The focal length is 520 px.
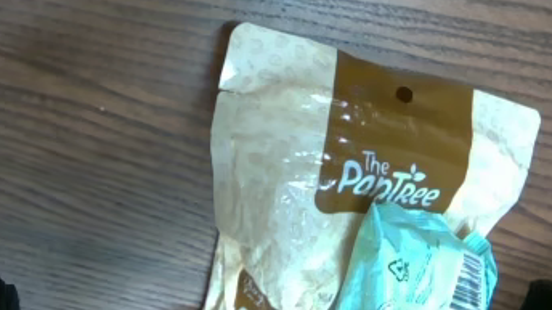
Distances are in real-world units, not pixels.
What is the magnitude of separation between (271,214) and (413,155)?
0.205 ft

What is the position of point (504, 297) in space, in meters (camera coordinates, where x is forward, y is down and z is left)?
(0.275, 0.073, -0.117)

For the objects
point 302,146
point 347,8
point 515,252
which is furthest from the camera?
point 515,252

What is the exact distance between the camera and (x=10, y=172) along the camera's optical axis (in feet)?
0.715

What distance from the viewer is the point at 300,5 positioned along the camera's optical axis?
0.713ft

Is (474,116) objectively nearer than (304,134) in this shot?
No

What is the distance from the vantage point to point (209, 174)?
23.1 cm

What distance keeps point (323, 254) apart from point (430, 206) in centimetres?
5.4

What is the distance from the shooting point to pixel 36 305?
0.777ft

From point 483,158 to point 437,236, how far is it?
42mm

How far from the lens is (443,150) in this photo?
8.57 inches

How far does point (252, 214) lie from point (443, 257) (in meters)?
0.079

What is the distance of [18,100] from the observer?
21.0 centimetres

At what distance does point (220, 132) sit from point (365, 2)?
85 millimetres

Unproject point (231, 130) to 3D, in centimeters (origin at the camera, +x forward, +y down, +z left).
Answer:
(19.9, -0.9, 1.7)

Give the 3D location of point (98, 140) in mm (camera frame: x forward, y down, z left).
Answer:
(220, -6, 76)

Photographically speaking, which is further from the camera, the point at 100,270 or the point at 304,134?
the point at 100,270

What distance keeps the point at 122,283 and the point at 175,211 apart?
0.042 metres

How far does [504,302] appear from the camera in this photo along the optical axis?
27.6 centimetres

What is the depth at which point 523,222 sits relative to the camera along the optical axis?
26.4 cm

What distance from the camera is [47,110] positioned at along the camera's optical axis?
21.3 cm

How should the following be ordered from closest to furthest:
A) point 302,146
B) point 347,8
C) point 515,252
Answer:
point 302,146
point 347,8
point 515,252

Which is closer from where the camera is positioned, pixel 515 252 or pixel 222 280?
pixel 222 280
